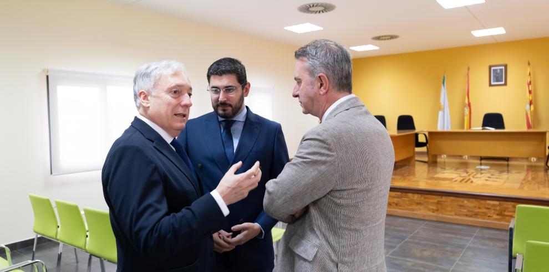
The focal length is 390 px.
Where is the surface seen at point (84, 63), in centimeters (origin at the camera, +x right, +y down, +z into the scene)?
(-258, -99, 537)

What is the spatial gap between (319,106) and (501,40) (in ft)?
33.1

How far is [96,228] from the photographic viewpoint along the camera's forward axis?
9.52ft

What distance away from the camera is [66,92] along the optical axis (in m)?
5.09

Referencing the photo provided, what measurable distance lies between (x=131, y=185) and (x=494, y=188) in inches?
227

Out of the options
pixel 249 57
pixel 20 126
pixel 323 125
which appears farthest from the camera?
pixel 249 57

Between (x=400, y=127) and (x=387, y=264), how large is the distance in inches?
261

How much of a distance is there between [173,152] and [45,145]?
4.38m

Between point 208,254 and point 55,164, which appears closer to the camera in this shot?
point 208,254

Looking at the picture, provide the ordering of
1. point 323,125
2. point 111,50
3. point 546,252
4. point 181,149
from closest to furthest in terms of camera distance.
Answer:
point 323,125
point 181,149
point 546,252
point 111,50

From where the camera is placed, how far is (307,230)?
1.30 m

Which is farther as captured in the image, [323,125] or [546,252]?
[546,252]

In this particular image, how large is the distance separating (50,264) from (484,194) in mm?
5297

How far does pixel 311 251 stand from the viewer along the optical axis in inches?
49.9

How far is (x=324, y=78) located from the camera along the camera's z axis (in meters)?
1.35

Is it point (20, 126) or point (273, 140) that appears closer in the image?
point (273, 140)

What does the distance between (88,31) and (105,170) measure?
16.0ft

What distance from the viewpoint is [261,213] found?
1910 mm

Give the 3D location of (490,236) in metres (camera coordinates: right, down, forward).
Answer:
(2.62, 1.22, 4.79)

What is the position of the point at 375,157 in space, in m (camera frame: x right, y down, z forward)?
(0.33, 0.07, 1.28)

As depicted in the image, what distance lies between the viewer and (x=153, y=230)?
1.14 m

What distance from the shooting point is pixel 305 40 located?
9.28m

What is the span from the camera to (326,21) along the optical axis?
23.7ft
